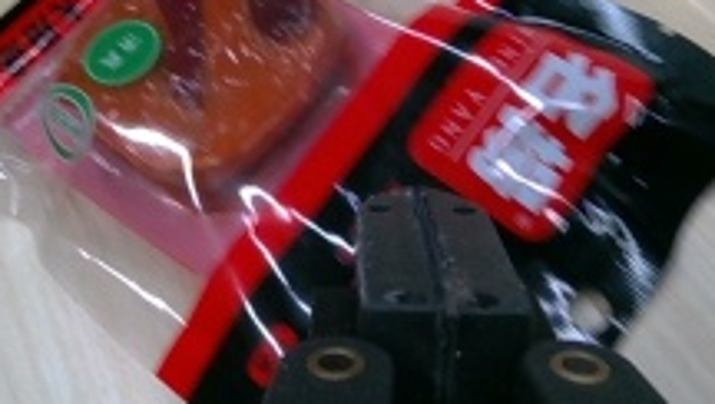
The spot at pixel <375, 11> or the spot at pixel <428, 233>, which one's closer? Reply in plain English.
In this photo, of the spot at pixel <428, 233> and the spot at pixel <375, 11>, the one closer to the camera is the spot at pixel <428, 233>.
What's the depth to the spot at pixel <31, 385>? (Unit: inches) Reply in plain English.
Along the camera's viewing axis, the spot at pixel <31, 385> is 5.7 inches out.
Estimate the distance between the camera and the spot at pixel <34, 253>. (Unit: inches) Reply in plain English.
The camera sees the spot at pixel <34, 253> at a depth of 6.2 inches.
